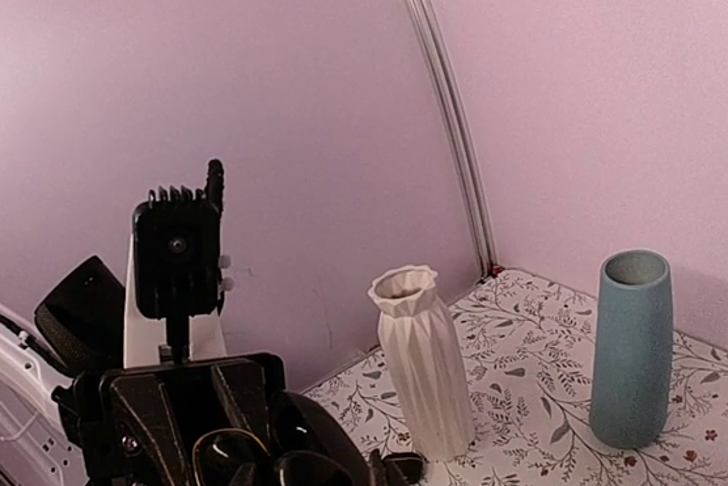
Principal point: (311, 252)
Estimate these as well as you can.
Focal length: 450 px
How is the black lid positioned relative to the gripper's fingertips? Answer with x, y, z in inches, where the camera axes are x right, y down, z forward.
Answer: (0.2, 0.1, 0.2)
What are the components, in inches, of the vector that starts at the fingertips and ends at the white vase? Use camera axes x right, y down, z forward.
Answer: (4.5, 2.1, 13.0)
